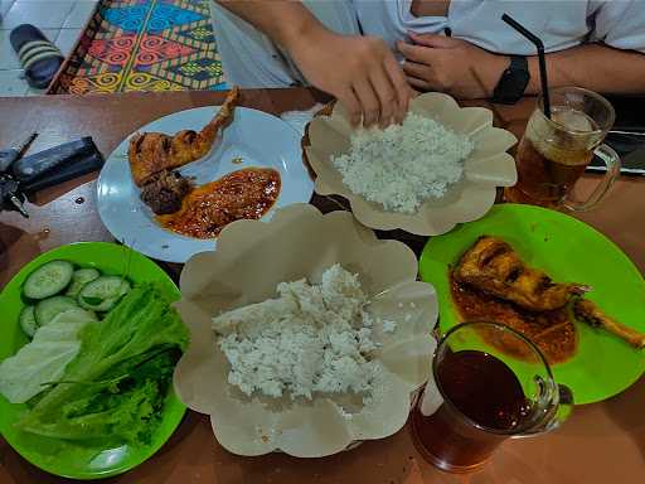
How wide does the hand have to open to take the glass of dark tea at (484, 396)? A rough figure will do. 0.10 m
Work out how long the plate of white rice at (413, 164) is. A rough figure will do. 0.20 m
Does the flower-shaped paper liner at (257, 282) measure less than 0.1 m from side to side? No
Guess the length of the white plate at (216, 164). A rough figure will do. 0.22 m
